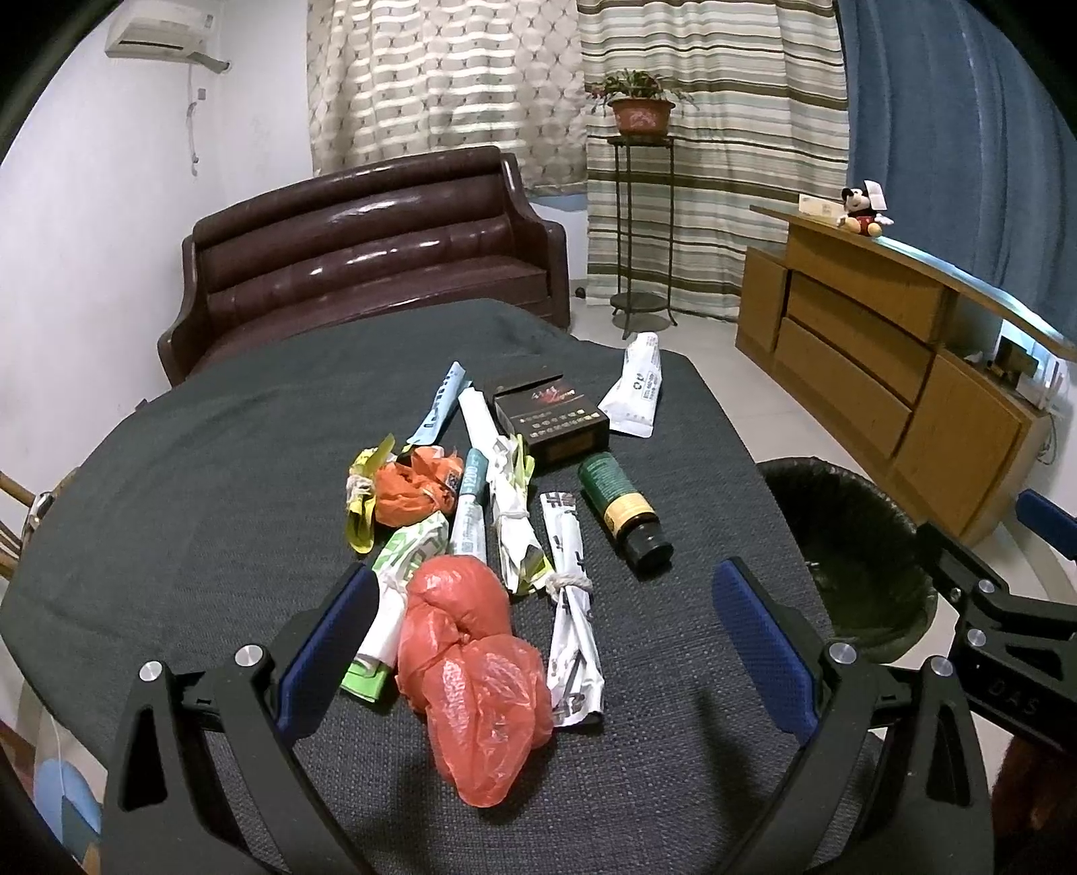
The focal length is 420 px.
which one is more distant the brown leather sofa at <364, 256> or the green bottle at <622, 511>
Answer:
brown leather sofa
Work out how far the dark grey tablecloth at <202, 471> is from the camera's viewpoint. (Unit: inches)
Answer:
10.3
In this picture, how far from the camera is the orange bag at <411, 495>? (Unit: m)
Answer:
0.190
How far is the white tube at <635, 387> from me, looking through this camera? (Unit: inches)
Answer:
10.8
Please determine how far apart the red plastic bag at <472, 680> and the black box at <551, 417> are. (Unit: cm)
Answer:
16.8
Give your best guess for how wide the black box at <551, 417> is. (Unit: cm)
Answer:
5.8
